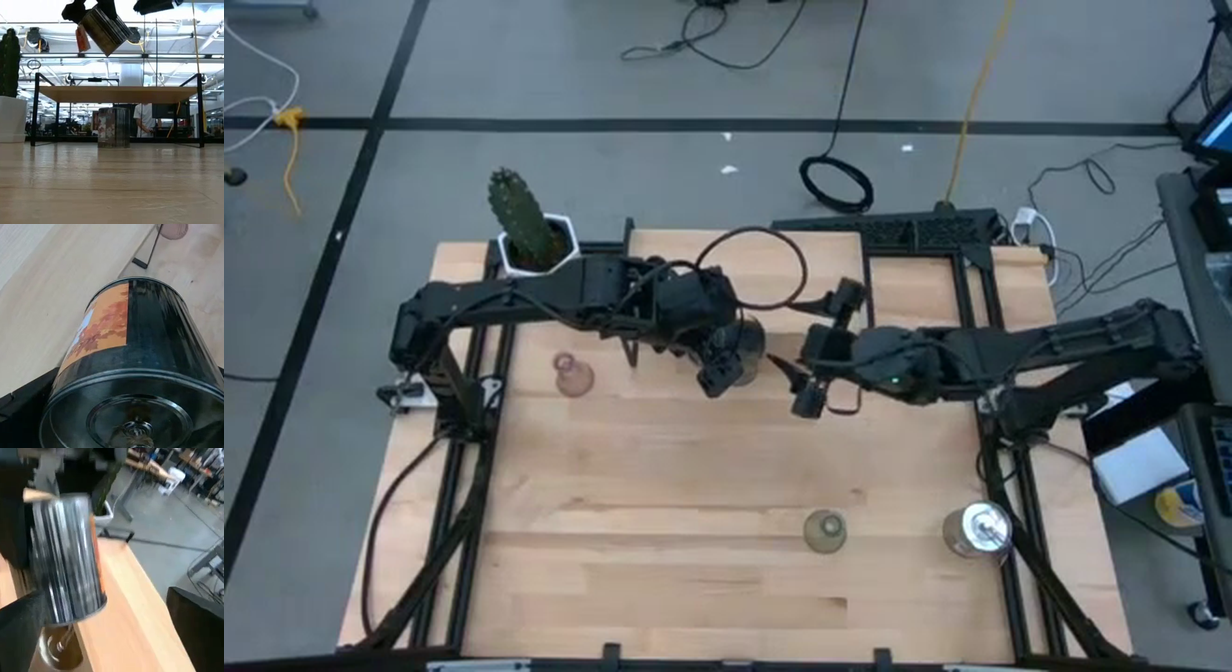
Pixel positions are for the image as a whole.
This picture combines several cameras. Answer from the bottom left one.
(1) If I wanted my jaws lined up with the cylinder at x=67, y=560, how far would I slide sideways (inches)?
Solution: The horizontal offset in the image from the tool tip to the cylinder at x=67, y=560 is 1.0 in left.
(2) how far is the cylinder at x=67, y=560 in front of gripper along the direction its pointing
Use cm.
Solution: Measured along the approach axis, the fingertips are short of the cylinder at x=67, y=560 by 3.6 cm.
